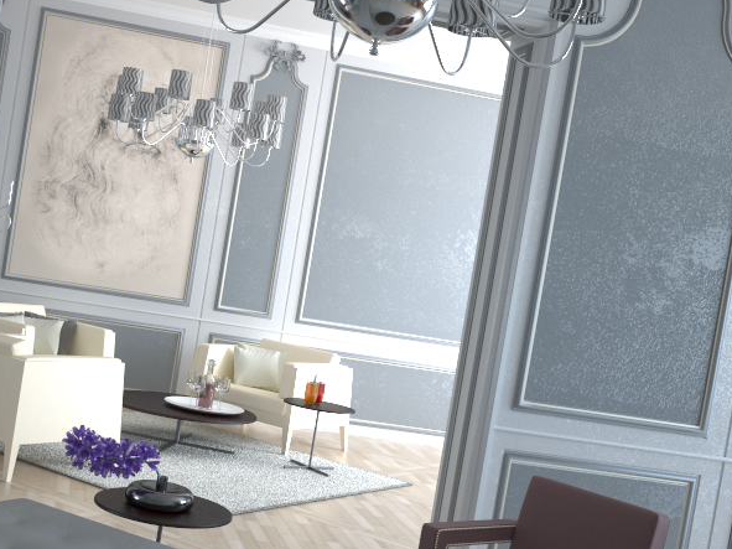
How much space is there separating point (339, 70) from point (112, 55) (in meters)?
1.58

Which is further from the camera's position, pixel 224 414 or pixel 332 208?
pixel 332 208

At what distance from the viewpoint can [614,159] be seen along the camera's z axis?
14.2 ft

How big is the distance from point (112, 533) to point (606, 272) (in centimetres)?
228

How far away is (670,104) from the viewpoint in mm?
4387

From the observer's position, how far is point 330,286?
7.82m

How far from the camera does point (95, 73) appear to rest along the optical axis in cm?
734

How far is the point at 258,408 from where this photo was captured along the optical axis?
6.66 metres

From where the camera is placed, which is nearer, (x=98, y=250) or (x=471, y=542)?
(x=471, y=542)

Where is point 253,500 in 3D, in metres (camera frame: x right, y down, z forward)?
(-0.54, 1.08, 5.21)

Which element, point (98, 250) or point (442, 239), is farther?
point (442, 239)

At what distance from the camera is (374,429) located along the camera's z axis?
7.94 meters

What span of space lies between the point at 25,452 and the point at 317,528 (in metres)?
1.56

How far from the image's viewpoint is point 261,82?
25.0ft

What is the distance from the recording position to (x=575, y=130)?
14.1 feet

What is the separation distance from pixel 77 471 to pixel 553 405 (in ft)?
7.52

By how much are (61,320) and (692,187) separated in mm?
4083

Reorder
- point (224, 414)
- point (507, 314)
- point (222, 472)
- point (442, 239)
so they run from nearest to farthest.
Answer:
point (507, 314) < point (222, 472) < point (224, 414) < point (442, 239)

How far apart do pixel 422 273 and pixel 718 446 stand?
3.68 meters

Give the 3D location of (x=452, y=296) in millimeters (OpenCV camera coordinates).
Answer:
(622, 163, 8052)

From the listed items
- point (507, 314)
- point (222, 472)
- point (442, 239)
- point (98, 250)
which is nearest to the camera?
point (507, 314)

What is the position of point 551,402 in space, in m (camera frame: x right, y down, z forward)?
(0.71, 0.49, 4.32)

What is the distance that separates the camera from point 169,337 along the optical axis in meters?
7.54
